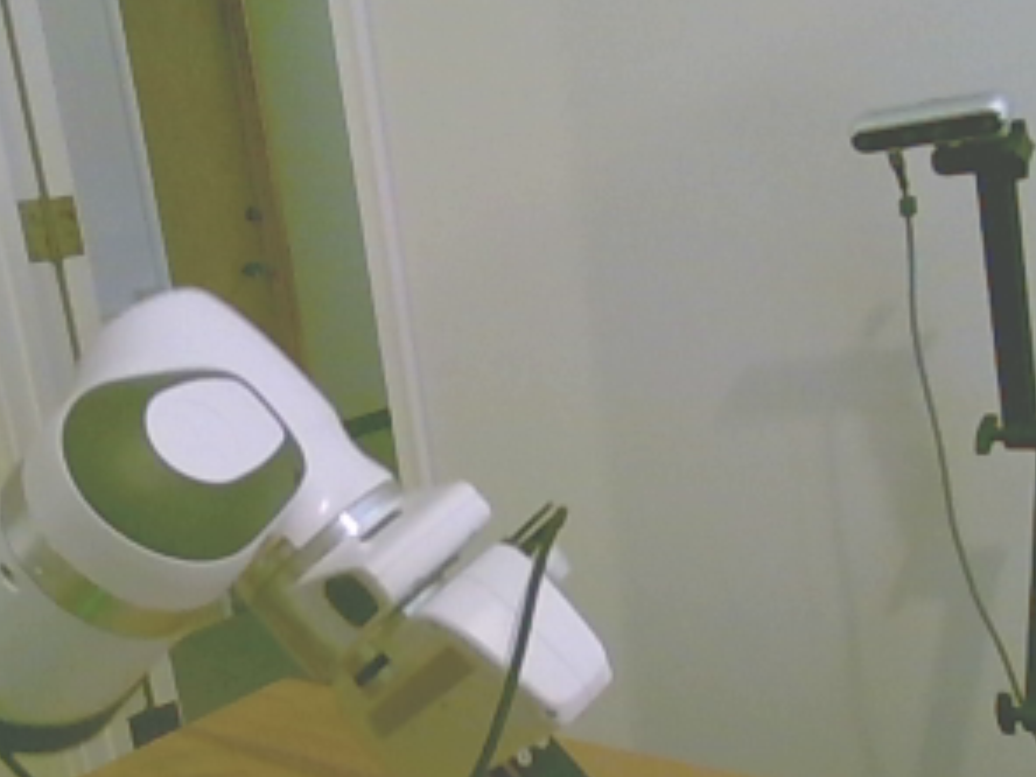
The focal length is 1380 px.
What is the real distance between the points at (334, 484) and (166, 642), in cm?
10.1
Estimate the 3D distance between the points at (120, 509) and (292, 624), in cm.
12.0
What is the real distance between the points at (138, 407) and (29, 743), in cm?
15.6
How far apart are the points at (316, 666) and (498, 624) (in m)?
0.106
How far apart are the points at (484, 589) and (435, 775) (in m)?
0.147
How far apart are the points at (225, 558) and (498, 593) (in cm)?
10.7
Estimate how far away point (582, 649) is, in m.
0.543
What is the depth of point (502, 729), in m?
0.573
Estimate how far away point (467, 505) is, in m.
0.564
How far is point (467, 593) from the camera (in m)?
0.543
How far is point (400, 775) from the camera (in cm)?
68.9
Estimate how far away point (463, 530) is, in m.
0.559
